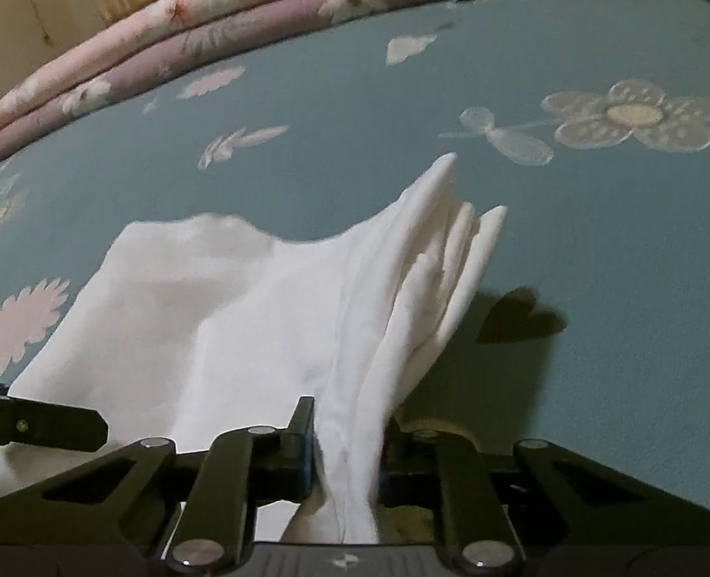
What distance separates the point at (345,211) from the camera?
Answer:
The point at (345,211) sits about 35.0 cm away.
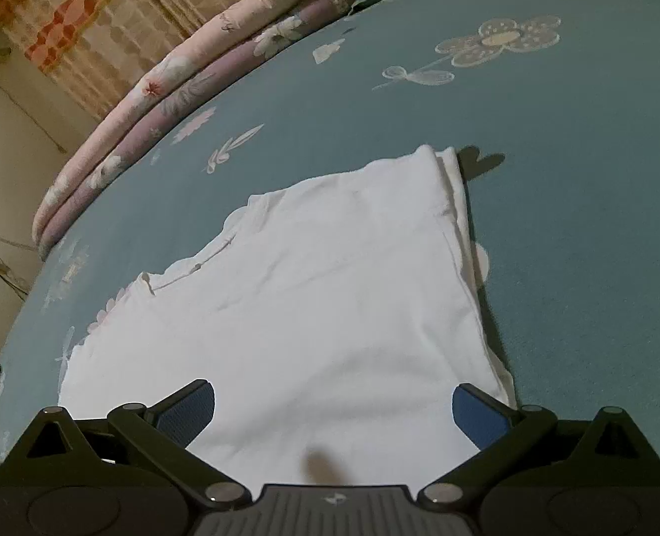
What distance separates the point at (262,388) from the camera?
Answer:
The point at (262,388) sits about 20.1 cm away.
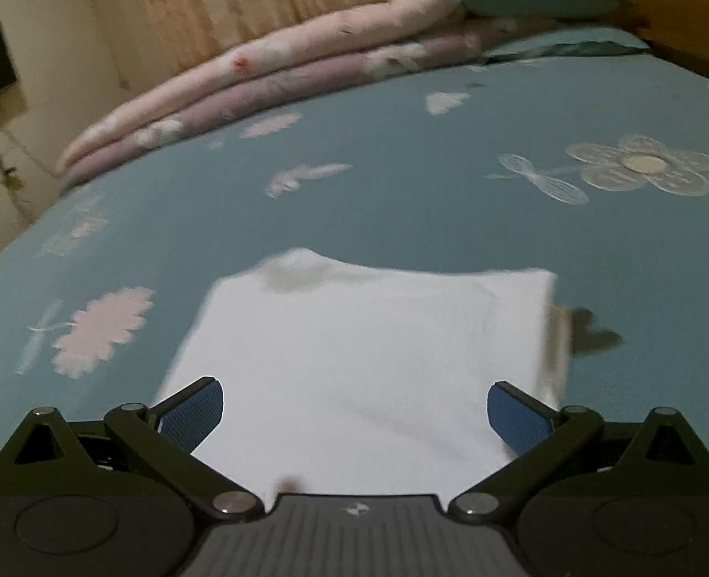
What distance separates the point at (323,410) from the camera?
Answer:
The point at (323,410) sits about 21.3 cm away.
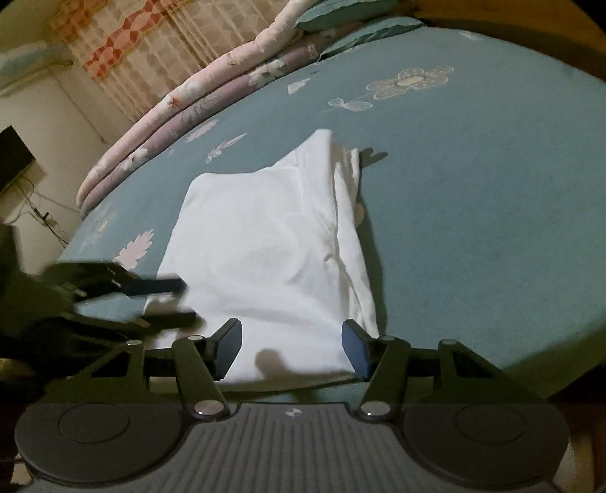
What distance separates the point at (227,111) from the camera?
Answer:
The point at (227,111) sits about 91.1 cm away.
